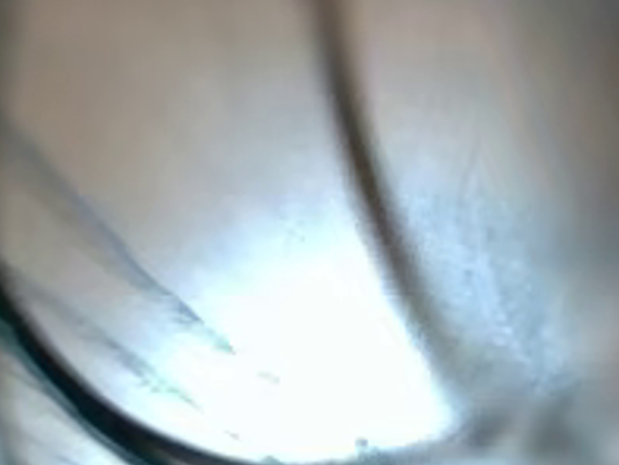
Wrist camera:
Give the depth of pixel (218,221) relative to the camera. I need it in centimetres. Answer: 17.3
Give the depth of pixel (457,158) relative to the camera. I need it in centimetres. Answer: 16.1
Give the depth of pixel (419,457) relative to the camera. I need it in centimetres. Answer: 17.3
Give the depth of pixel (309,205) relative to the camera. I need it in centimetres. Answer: 16.8
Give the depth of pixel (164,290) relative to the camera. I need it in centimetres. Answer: 17.8
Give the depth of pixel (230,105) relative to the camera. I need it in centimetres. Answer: 16.8
